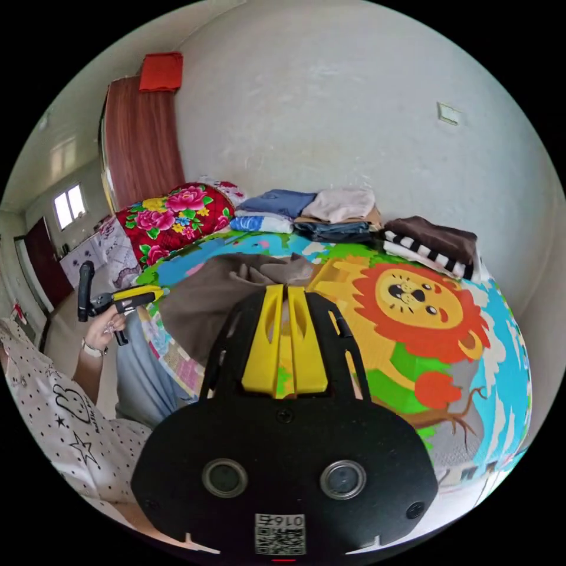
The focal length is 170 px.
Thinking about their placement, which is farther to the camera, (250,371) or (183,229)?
(183,229)

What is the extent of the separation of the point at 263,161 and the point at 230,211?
0.460 metres

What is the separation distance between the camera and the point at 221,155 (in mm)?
1140

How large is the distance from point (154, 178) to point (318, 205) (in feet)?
5.399

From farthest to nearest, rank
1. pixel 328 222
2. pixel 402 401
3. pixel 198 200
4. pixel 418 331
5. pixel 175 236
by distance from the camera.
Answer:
1. pixel 198 200
2. pixel 175 236
3. pixel 328 222
4. pixel 418 331
5. pixel 402 401

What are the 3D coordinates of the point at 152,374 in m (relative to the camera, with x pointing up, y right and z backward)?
(-0.304, -0.451, -0.426)

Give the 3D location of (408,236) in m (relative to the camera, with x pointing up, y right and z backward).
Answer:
(0.204, 0.508, -0.540)

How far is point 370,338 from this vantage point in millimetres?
322

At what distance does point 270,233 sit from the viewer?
91.8 cm

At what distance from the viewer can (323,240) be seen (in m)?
0.751

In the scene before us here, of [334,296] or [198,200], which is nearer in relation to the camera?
[334,296]

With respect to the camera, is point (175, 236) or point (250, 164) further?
point (250, 164)

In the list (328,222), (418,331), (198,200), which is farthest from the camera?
(198,200)

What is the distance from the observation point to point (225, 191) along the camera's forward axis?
111.5cm

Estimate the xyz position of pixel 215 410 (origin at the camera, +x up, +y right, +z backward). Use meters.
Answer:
(-0.042, -0.023, -0.045)

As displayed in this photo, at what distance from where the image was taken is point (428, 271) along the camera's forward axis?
495 millimetres

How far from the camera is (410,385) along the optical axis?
219 mm

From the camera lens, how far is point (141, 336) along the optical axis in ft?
1.447

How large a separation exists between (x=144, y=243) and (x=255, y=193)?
92.1 centimetres

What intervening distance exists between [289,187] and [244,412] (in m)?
1.286

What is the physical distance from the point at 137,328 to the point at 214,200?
3.187 feet

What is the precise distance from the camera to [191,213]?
0.943m

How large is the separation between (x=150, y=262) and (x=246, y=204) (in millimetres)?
658
